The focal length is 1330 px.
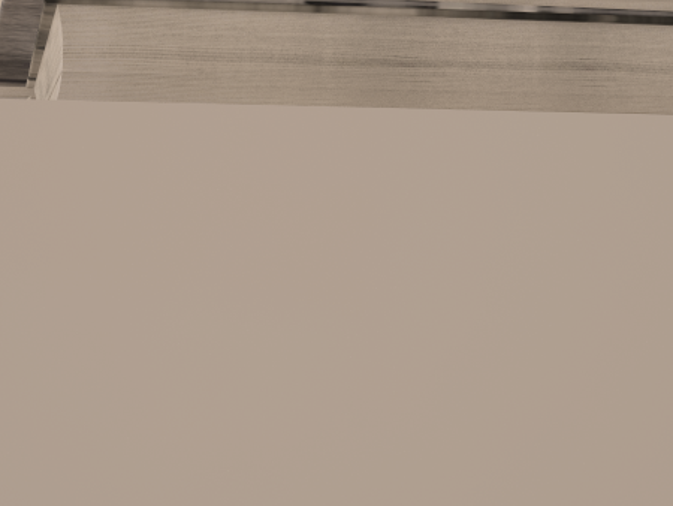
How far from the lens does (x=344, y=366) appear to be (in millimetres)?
321

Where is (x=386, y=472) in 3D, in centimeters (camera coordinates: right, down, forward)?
(1, 5, 32)

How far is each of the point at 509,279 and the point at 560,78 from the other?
0.06m

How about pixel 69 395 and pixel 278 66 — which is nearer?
pixel 69 395

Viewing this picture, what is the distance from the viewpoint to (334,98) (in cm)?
34

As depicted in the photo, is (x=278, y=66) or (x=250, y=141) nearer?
(x=250, y=141)

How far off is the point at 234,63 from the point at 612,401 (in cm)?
13

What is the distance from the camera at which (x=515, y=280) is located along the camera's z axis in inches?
13.1

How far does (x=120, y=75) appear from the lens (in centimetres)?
33

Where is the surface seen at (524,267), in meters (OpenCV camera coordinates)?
(0.05, 0.00, 0.33)

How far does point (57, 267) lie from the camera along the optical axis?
0.99 ft

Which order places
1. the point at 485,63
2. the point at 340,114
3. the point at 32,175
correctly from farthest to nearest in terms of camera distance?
the point at 485,63
the point at 340,114
the point at 32,175

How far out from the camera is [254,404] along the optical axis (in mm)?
315

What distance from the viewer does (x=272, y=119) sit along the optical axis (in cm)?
31

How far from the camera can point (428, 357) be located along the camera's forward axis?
33 centimetres

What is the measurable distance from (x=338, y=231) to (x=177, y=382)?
5 centimetres

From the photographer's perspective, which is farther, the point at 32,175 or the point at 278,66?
the point at 278,66

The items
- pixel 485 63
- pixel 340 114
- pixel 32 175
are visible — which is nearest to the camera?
pixel 32 175

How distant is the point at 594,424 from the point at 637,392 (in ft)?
0.05

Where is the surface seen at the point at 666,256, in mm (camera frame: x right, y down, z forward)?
(84, 1, 344)

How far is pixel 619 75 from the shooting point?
361mm

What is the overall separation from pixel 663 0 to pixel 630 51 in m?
0.02
